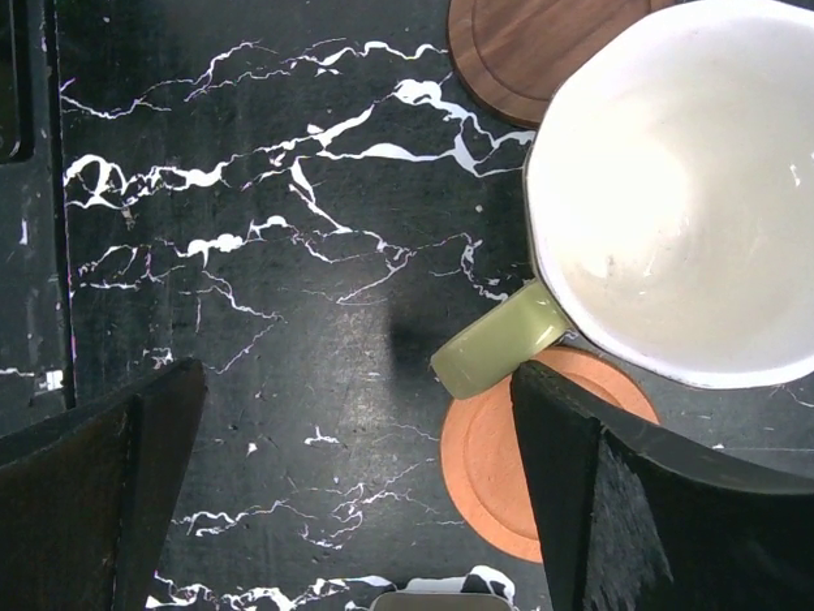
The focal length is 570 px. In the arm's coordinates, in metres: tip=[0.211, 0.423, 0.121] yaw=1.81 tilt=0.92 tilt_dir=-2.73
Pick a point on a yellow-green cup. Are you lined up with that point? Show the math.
Yellow-green cup: pixel (729, 181)
Where the gripper would land if lowered vertically: (415, 351)
Error right in the picture ≈ 0.089 m
Error up in the picture ≈ 0.042 m
Picture right, in the arm's axes = (cos(yaw), sin(yaw)) = (cos(1.81), sin(1.81)) = (-0.237, 0.972)
Picture up, in the arm's axes = (-sin(yaw), cos(yaw)) = (-0.972, -0.237)
Move = error right · picture right + error up · picture up = 0.089 · (-0.237, 0.972) + 0.042 · (-0.972, -0.237) = (-0.062, 0.077) m
Target = tip + move = (0.211, 0.423) + (-0.062, 0.077) = (0.149, 0.500) m
Distance to move = √((-0.062)² + 0.077²) = 0.099 m
Lined up (within 0.02 m)? 0.099 ≥ 0.02, so no
